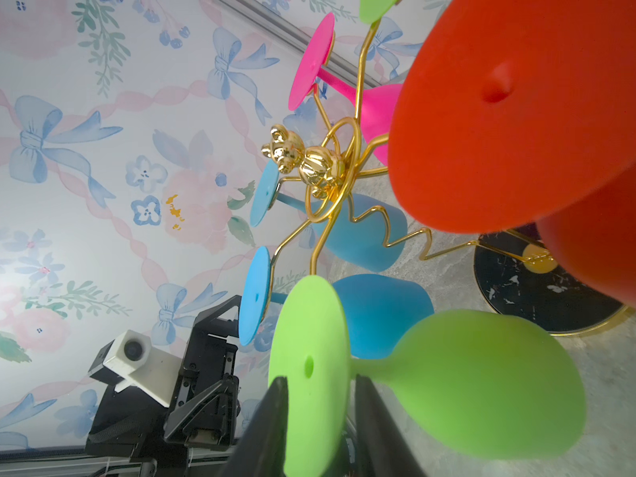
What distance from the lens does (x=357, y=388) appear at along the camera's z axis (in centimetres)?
8.5

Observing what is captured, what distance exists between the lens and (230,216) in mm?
657

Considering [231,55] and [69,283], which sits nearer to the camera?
[69,283]

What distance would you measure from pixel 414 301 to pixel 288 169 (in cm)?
17.5

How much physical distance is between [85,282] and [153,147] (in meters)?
0.294

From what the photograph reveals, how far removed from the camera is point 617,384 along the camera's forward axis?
237mm

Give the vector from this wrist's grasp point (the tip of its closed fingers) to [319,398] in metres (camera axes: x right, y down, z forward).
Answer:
(0.001, 0.004, 0.004)

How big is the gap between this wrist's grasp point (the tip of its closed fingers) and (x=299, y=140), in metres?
0.127

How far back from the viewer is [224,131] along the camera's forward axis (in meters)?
0.631

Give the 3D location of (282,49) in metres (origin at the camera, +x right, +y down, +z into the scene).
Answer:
(-0.090, -0.442, 0.667)

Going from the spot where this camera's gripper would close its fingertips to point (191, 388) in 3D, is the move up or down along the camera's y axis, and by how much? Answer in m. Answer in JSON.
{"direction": "down", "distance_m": 0.112}

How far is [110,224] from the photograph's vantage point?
0.553 m

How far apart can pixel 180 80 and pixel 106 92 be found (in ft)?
0.456

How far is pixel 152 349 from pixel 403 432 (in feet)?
1.247

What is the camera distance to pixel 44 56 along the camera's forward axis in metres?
0.485

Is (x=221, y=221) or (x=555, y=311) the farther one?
(x=221, y=221)

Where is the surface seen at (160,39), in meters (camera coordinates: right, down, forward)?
(-0.328, -0.391, 0.561)

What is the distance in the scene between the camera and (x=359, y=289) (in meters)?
0.246

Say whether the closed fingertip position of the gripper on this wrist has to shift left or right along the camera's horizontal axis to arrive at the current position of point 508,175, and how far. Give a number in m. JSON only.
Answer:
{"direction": "right", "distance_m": 0.042}

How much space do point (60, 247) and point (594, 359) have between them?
0.817 meters

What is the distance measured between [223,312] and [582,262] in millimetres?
324

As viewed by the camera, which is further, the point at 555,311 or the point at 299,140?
the point at 555,311

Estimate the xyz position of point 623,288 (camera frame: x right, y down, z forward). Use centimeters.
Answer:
(12.3, 1.9, 10.7)

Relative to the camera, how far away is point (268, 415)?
7.3cm

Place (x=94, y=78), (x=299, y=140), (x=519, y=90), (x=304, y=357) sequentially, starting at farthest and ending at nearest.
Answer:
(x=94, y=78) → (x=299, y=140) → (x=304, y=357) → (x=519, y=90)

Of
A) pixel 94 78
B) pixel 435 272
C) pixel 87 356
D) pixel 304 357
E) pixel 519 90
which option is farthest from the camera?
pixel 87 356

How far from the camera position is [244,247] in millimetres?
681
